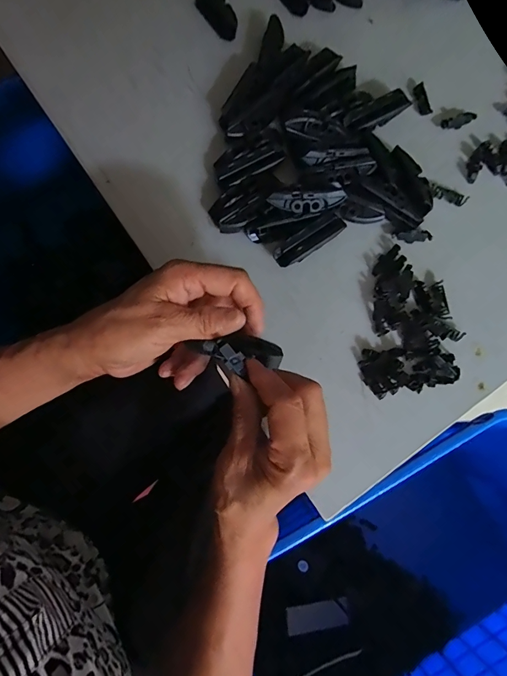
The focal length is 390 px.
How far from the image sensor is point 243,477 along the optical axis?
24.4cm

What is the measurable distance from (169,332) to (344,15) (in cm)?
41.6

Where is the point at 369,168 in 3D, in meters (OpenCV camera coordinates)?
(0.108, -0.157, 0.361)

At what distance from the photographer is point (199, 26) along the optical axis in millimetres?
419

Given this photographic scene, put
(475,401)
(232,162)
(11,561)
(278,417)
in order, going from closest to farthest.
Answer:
(278,417) → (11,561) → (475,401) → (232,162)

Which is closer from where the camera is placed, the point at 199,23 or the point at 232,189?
the point at 232,189

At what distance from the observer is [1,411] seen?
0.989 feet

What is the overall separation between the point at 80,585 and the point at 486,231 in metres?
0.502

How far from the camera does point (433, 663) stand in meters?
0.732

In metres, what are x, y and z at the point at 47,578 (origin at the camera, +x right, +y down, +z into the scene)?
(-0.146, 0.170, 0.275)

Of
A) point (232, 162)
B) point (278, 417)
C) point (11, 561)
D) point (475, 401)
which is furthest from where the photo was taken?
point (232, 162)

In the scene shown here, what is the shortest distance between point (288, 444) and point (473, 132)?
374 mm

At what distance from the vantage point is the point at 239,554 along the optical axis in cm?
26.7

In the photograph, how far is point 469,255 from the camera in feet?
1.171

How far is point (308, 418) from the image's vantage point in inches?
9.54

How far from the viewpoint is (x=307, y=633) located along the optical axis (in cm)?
72.2

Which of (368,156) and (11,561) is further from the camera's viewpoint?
(368,156)

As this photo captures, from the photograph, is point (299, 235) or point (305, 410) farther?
point (299, 235)

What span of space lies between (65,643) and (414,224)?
0.414 metres

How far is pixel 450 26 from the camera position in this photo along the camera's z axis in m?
0.422

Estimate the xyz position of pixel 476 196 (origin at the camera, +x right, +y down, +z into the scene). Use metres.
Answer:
(0.215, -0.136, 0.374)

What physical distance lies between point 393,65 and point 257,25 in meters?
0.150

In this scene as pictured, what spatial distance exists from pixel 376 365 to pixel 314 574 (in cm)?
62.1
